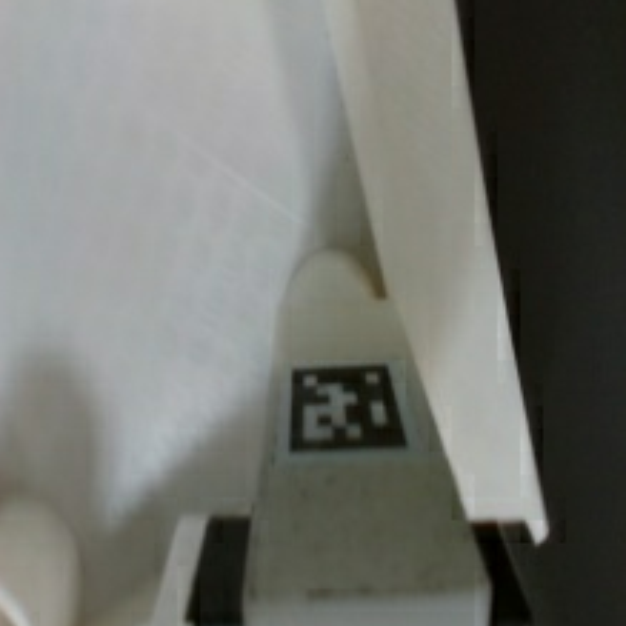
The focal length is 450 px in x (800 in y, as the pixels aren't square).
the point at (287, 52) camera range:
13.3 cm
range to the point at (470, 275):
11.9 cm
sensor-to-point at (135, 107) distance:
13.6 cm
